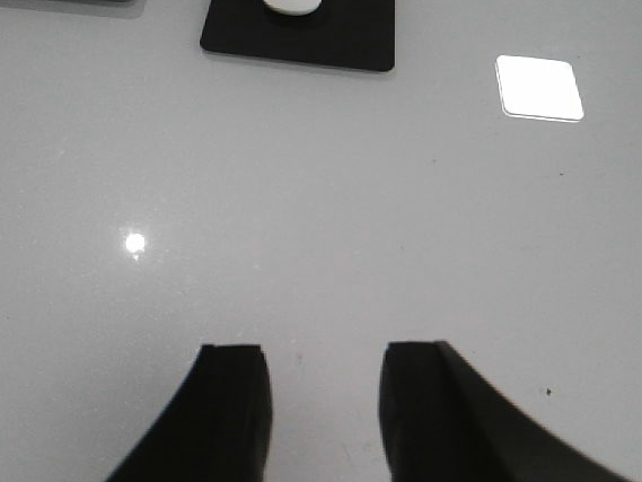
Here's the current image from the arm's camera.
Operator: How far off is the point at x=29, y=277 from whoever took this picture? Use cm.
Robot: 34.3 centimetres
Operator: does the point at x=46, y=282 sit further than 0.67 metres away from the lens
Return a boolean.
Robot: false
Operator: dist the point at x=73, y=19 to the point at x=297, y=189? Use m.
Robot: 0.250 metres
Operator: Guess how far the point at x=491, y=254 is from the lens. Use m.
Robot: 0.383 metres
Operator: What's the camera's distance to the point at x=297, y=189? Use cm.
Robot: 39.7 centimetres
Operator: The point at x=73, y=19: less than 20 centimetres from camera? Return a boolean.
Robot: false
